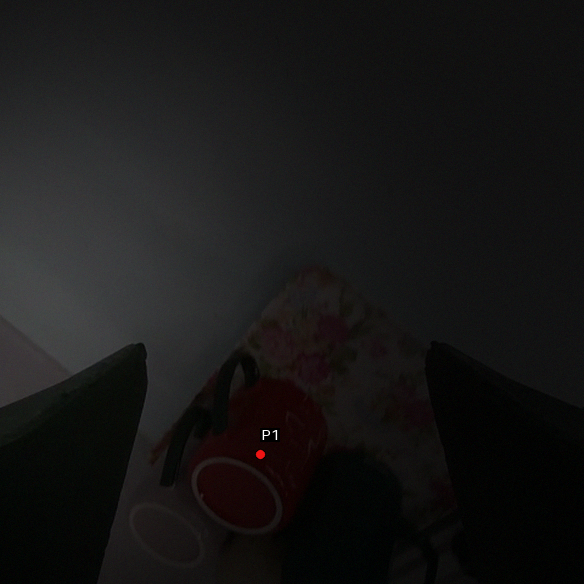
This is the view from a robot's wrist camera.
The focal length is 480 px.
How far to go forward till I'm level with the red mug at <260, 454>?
4.0 cm
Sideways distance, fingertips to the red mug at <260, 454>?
1.9 cm to the left
